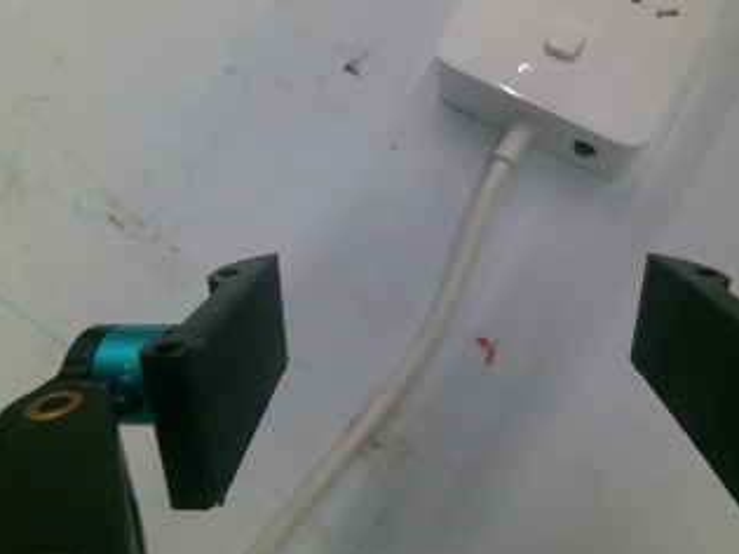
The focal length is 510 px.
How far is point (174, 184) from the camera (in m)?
0.227
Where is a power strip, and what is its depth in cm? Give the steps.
Pixel: (571, 64)
Edge pixels: (442, 88), (683, 88)
Apparent span = 683 - 442 = 241 px
Actual span ~ 8.7 cm
Distance = focal length * actual span / apparent span = 510 * 8.7 / 241 = 18.4 cm
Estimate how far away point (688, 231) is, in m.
0.195
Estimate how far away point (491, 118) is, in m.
0.207
